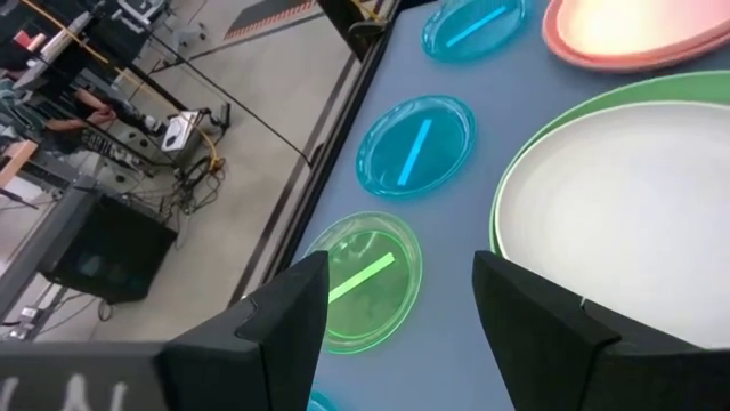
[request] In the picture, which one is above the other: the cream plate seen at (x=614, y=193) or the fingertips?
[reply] the cream plate seen at (x=614, y=193)
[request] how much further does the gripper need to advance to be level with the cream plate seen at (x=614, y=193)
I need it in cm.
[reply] 18.2cm
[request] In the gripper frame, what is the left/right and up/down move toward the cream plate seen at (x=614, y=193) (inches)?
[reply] 7.3in to the right / 1.3in down
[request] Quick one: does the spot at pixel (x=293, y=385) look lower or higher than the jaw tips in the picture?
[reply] lower
